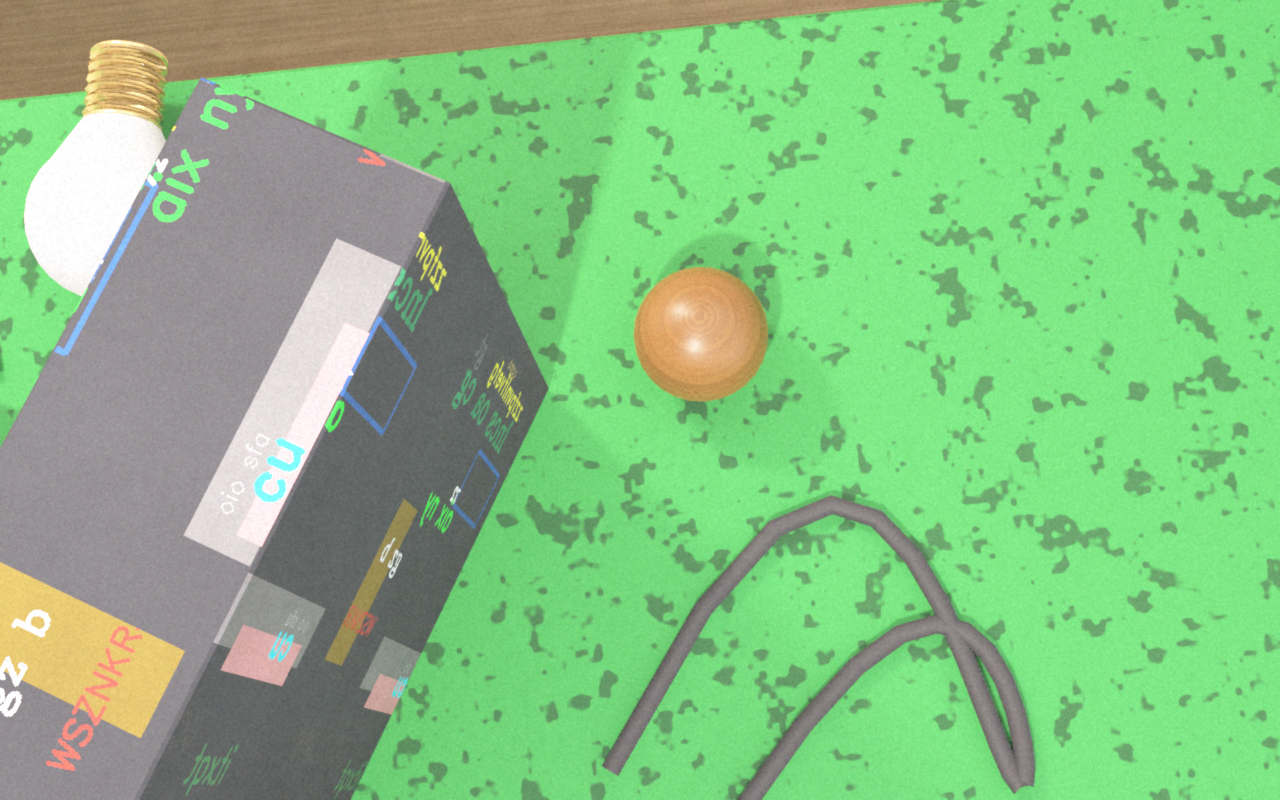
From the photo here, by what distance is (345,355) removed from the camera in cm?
38.1

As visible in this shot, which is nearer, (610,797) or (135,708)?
(135,708)

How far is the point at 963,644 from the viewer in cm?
54.9

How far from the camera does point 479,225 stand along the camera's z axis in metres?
0.596

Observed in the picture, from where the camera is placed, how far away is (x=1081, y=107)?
1.943 ft

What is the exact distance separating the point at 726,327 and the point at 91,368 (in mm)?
214

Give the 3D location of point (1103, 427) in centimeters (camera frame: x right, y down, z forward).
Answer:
(14.9, 0.9, 56.7)

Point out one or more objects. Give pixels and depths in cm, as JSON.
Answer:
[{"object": "bulb", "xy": [98, 163], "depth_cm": 55.4}]

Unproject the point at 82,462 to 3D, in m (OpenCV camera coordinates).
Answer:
(-0.120, 0.013, 0.379)

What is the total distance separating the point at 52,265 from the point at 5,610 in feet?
0.696

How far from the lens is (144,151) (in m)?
0.565

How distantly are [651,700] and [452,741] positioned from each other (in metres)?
0.065

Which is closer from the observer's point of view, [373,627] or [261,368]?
[261,368]

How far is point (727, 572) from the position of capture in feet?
1.833

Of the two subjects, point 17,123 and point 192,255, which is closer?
point 192,255

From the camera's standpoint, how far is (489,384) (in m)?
0.501

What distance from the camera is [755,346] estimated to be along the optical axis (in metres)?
0.547

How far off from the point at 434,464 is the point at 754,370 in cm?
12.1
